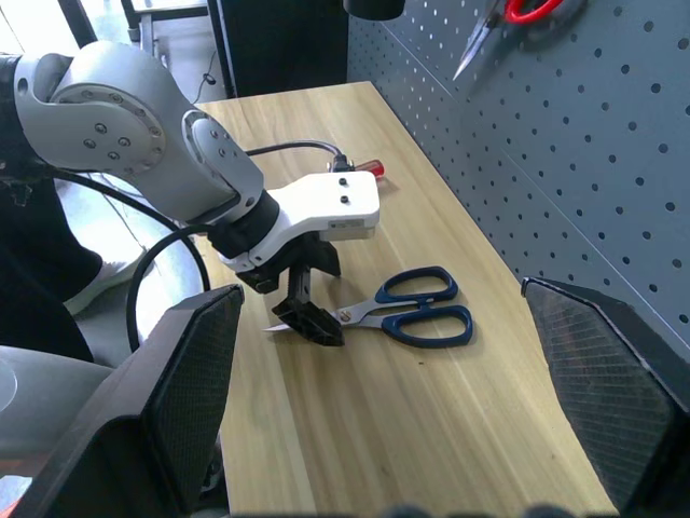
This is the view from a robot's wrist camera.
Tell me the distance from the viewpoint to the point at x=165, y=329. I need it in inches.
About 3.0 inches

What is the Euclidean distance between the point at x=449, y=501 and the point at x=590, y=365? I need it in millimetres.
About 260 millimetres

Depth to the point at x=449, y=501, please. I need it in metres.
About 0.291 metres

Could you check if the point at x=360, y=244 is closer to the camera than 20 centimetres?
No

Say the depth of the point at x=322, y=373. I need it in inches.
About 13.8 inches

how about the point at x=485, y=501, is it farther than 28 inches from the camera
No

